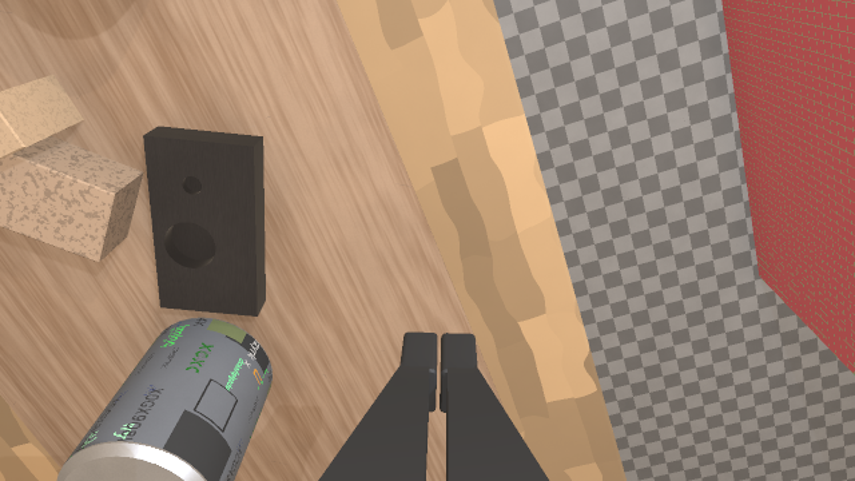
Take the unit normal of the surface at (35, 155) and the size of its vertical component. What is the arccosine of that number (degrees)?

~89 deg

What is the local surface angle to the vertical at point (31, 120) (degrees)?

~0 deg

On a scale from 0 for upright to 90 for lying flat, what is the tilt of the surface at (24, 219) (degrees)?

~90 deg

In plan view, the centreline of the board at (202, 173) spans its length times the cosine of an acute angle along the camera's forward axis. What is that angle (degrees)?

~3 deg

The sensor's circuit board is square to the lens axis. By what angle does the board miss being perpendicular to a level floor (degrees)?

~65 deg

